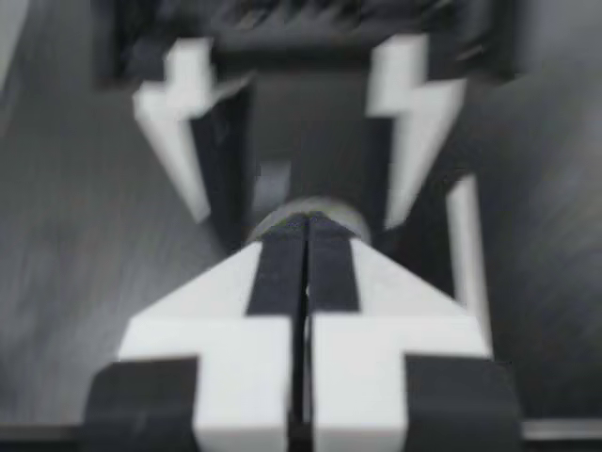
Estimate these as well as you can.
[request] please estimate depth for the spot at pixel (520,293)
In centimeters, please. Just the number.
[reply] 28.6
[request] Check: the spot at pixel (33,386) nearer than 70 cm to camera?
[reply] yes
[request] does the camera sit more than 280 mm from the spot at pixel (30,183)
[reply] yes
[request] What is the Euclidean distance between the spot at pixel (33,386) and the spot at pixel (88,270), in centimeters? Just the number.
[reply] 6.8
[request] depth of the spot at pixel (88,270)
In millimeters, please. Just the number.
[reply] 342
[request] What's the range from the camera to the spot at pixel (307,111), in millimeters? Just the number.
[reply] 364
